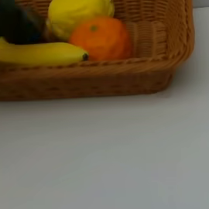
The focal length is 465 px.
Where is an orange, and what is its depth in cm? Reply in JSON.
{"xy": [102, 36], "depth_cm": 53.0}
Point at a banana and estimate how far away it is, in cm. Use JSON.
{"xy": [35, 52], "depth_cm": 53.4}
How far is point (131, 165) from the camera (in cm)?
49.0
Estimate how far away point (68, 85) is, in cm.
53.7
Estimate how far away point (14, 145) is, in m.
0.529
